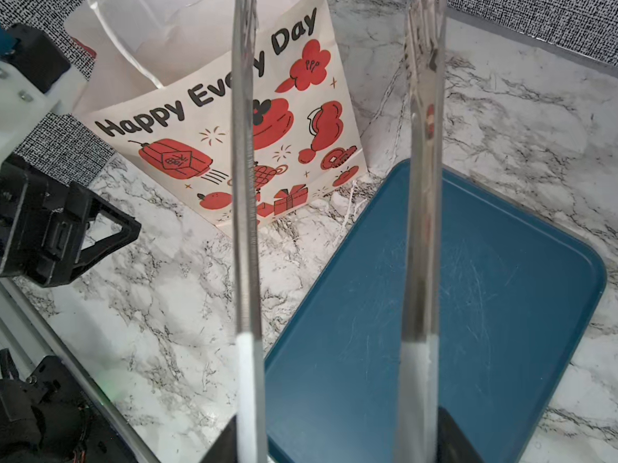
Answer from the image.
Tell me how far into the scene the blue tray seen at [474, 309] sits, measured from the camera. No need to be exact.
39 cm

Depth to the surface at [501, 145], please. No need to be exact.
45 cm

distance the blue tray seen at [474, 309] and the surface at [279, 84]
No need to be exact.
31 cm

